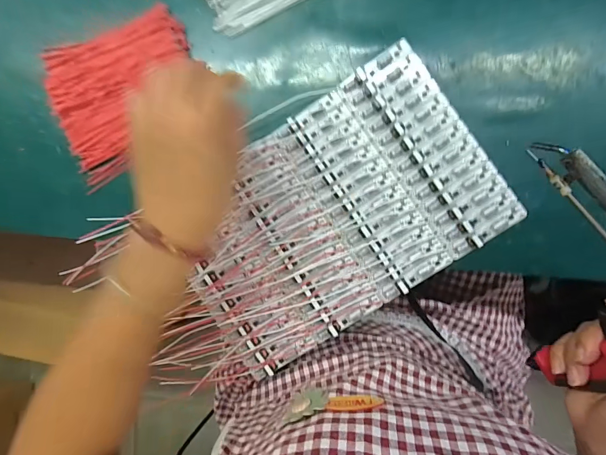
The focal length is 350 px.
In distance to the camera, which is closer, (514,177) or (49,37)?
(514,177)

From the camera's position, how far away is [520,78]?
31.2 centimetres

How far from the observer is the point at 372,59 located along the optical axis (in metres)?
0.327

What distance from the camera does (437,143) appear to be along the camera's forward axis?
316mm

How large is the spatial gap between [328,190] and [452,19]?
0.188 meters

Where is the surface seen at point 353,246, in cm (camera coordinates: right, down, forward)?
(4.8, 1.8, 33.5)

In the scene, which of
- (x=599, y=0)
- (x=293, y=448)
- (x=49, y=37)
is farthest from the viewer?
(x=49, y=37)

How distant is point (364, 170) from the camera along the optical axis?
12.98 inches

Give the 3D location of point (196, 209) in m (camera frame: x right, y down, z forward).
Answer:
(-0.069, -0.012, 0.229)

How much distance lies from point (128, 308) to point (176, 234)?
0.062m

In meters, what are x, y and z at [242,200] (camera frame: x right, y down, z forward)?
(-0.057, -0.026, 0.335)

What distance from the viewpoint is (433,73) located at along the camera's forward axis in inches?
12.65

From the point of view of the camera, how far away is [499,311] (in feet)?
1.409

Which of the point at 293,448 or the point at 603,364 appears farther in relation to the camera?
the point at 603,364

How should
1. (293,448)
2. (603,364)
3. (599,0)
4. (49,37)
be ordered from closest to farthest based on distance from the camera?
1. (293,448)
2. (603,364)
3. (599,0)
4. (49,37)

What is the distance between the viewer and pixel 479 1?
312 mm

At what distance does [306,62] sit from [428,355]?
326 millimetres

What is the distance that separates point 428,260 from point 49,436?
1.095 ft

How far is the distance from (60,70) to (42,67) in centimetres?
3.0

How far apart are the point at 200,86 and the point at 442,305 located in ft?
1.158

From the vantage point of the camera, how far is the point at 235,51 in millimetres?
347

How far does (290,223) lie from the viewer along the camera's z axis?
0.343 meters

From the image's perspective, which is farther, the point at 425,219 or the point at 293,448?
the point at 425,219
